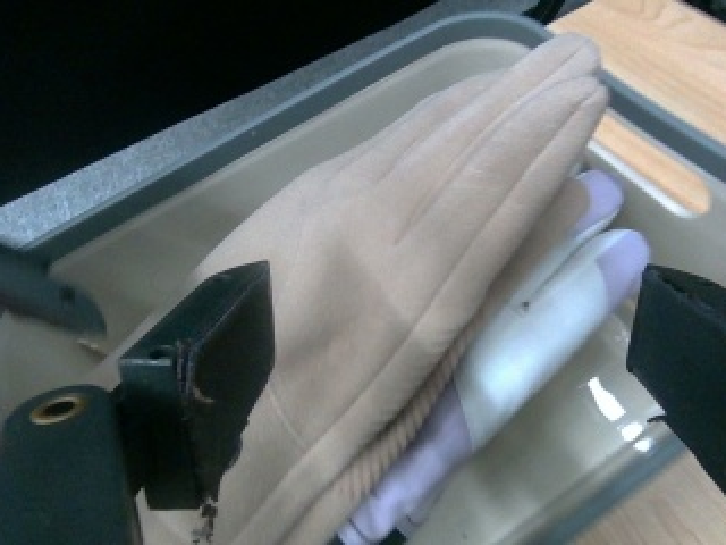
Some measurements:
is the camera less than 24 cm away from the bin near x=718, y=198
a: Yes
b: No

a

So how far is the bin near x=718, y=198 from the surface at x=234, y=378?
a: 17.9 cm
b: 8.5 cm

a

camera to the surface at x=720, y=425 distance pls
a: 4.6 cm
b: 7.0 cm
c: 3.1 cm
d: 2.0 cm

b

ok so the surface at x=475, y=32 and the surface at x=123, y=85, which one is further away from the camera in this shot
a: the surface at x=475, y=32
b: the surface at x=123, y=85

b

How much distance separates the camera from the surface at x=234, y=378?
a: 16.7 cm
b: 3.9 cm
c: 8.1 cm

c

